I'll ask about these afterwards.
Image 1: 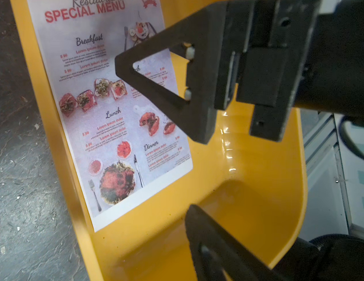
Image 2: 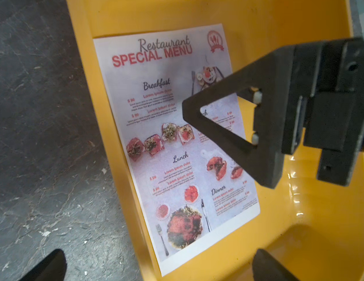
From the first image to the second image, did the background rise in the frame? no
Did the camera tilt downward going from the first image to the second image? no
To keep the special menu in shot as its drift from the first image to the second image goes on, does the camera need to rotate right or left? right
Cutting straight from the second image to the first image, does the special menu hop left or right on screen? left
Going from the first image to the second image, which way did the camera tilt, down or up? up
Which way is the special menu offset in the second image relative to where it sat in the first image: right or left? right
